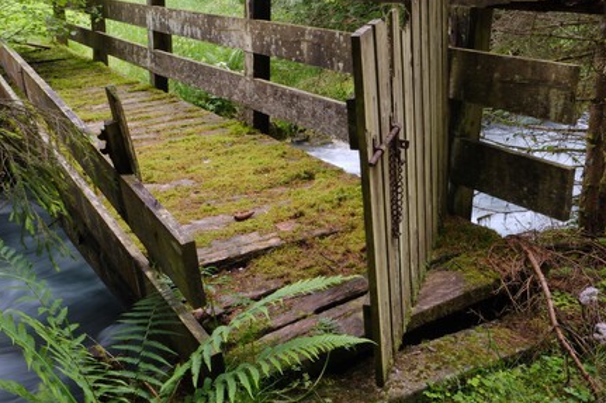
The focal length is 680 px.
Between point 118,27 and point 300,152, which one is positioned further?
point 118,27

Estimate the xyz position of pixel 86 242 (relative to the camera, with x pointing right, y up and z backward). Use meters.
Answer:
(-1.58, -0.30, -4.89)

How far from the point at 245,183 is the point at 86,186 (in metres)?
1.16

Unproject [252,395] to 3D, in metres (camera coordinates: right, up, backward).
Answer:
(-0.20, -0.75, -2.65)

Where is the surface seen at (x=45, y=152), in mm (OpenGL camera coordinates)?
(-1303, 248, -3359)

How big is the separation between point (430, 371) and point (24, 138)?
220cm

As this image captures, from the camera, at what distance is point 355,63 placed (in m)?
2.36

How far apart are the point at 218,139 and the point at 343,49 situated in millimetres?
1754

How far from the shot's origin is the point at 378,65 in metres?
2.61

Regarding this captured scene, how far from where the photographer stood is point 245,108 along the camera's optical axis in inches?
258

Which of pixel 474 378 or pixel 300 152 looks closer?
pixel 474 378

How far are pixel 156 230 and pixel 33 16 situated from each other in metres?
7.24

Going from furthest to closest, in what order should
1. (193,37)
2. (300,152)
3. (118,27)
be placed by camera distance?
1. (118,27)
2. (193,37)
3. (300,152)

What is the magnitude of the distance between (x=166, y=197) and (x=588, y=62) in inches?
151

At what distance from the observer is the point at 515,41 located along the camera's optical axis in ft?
21.6

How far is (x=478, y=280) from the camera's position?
3604mm

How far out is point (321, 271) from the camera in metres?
3.71

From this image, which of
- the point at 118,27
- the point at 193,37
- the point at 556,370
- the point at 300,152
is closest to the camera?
the point at 556,370

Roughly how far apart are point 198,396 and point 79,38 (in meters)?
8.80

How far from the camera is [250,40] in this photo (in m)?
5.83

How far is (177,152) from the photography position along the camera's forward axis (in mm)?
5721

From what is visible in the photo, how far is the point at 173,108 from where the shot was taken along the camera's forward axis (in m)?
7.22
